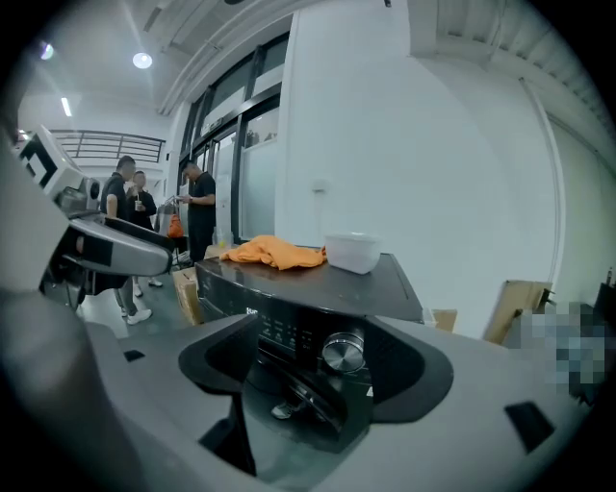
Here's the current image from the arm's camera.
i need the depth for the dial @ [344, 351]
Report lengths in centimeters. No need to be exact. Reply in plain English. Depth: 17 cm.
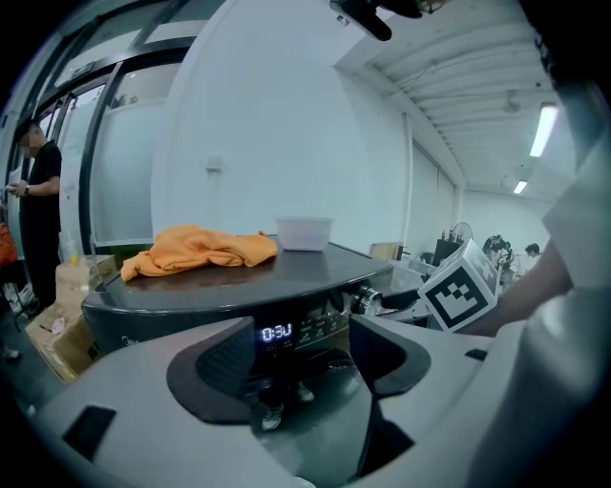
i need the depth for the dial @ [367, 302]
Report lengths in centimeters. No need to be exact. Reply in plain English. Depth: 24 cm.
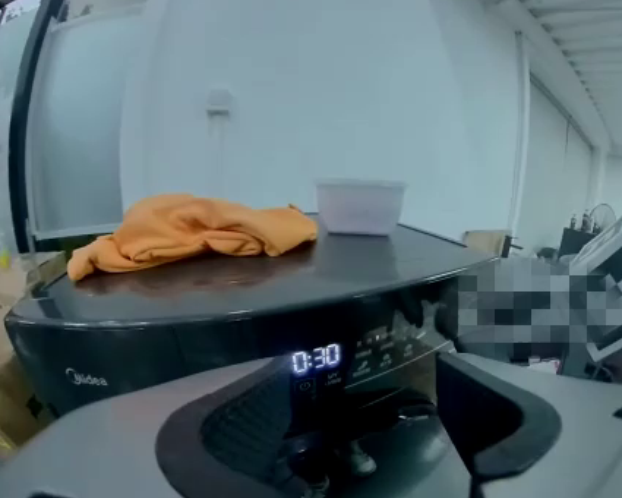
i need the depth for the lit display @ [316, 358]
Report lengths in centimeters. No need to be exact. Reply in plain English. Depth: 17 cm.
